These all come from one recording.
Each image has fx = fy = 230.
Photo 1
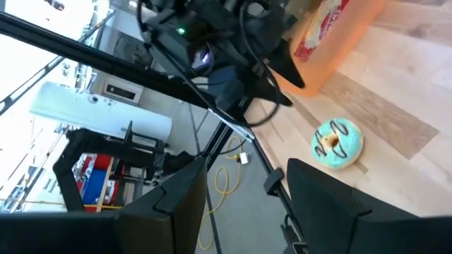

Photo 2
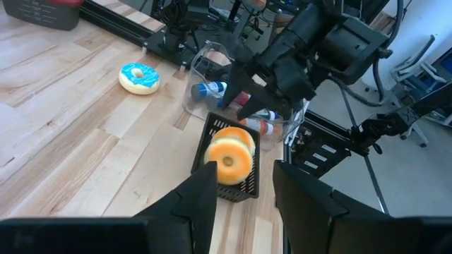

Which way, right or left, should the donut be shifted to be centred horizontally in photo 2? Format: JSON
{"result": "right"}

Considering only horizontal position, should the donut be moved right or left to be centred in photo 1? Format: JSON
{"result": "left"}

